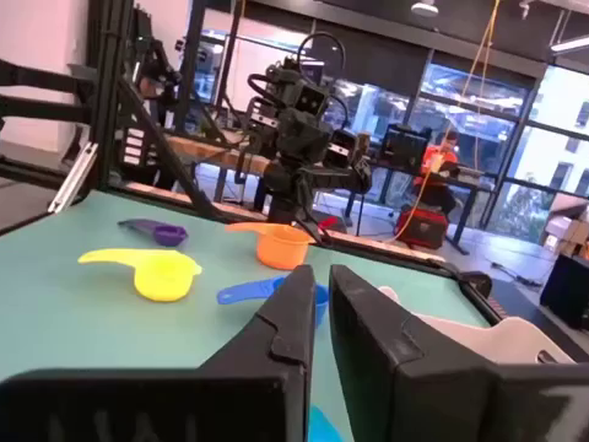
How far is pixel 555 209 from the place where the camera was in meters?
4.61

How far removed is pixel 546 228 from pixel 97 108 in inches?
202.29

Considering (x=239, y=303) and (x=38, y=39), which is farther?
(x=38, y=39)

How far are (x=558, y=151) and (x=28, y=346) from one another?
529.2cm

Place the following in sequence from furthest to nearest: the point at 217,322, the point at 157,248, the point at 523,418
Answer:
the point at 157,248 → the point at 217,322 → the point at 523,418

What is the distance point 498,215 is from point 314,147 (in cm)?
469.0

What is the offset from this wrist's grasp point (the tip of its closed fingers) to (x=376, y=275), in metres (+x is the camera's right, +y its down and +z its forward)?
(0.136, 0.079, 0.609)

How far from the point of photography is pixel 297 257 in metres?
0.66

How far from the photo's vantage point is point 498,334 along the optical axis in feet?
1.56

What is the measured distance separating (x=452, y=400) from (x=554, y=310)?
3.82m

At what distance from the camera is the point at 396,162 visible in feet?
12.76

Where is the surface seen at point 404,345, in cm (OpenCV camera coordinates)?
(1.8, 2.0, 6.5)

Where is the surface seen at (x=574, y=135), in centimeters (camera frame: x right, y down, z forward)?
(310.2, -94.4, 442.7)

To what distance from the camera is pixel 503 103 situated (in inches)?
171.45

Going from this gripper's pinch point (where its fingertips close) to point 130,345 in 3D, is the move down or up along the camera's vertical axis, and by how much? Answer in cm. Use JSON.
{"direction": "down", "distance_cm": 10.4}

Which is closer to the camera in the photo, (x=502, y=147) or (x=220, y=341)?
(x=220, y=341)

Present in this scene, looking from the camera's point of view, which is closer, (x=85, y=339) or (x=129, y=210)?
(x=85, y=339)

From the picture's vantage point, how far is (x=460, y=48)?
4.21 meters

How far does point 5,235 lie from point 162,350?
12.30 inches

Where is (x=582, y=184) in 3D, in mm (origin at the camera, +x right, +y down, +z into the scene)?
(3282, -413, 4570)

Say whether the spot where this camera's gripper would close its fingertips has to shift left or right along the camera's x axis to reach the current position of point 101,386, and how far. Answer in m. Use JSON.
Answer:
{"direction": "left", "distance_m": 0.026}

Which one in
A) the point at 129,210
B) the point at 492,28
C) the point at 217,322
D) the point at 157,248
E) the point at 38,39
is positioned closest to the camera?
the point at 217,322

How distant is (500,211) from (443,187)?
45.22 inches

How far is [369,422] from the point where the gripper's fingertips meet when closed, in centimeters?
4.2

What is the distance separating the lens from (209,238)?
0.70 metres

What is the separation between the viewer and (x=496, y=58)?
424.3 centimetres

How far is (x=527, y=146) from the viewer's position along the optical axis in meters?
4.46
